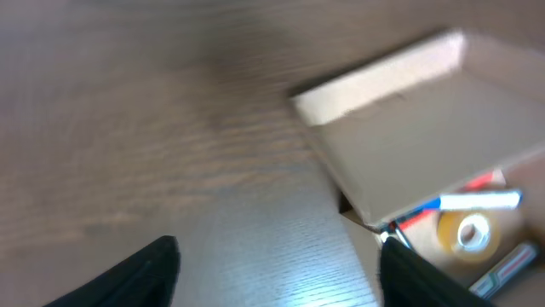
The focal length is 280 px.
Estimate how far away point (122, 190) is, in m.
0.294
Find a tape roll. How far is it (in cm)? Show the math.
Location: (468, 231)
Edge pixels: (438, 236), (500, 236)
Size in pixels = 500 − 438 = 62 px
Actual size ≈ 6.4 cm
Distance from the camera = focal length × actual size ÷ size in pixels = 280 × 6.4 ÷ 62 = 28.9 cm
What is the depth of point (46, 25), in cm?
30.7
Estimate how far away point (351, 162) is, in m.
0.246
